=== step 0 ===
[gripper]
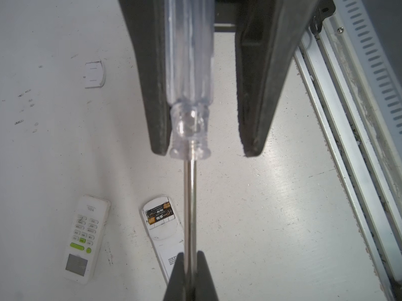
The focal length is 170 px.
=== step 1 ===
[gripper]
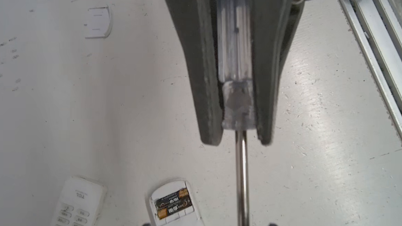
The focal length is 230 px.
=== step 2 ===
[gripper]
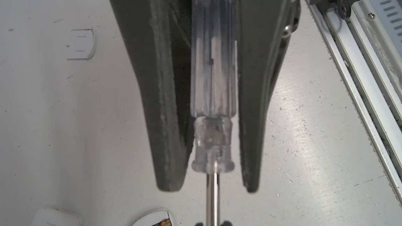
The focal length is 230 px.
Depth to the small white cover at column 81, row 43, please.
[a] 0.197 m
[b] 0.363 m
b
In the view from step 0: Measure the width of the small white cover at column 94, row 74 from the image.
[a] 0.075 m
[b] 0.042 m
b
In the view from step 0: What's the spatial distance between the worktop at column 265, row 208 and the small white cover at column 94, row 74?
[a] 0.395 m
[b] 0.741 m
a
